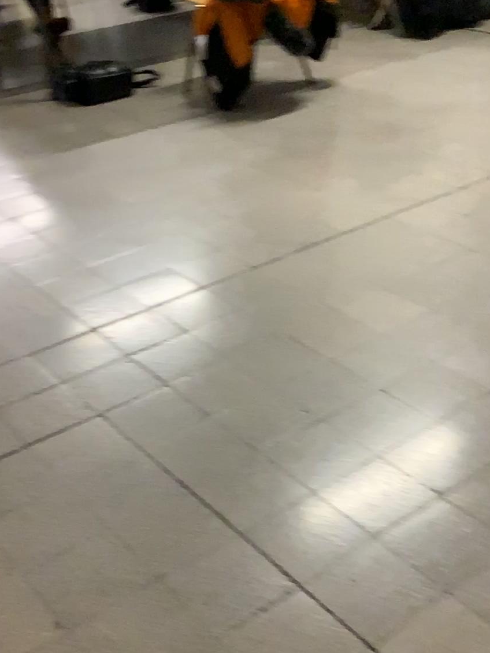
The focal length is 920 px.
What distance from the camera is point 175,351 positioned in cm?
258

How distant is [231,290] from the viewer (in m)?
2.88

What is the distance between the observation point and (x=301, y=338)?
260cm

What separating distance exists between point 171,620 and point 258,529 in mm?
291

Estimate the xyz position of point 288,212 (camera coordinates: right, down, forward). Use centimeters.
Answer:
(16, -42, 340)

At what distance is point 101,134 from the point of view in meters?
4.38

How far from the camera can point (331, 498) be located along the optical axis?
1978 mm

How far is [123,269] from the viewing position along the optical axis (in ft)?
10.0

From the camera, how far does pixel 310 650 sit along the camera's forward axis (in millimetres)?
1619

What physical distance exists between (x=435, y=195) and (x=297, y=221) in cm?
56

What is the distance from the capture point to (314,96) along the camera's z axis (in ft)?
15.6

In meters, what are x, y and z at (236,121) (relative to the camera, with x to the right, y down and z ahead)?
(-0.04, -0.97, 4.43)

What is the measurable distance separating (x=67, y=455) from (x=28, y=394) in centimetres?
32

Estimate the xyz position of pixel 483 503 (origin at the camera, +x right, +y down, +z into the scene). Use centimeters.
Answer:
(51, 38, 193)

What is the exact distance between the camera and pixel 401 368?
2420 millimetres
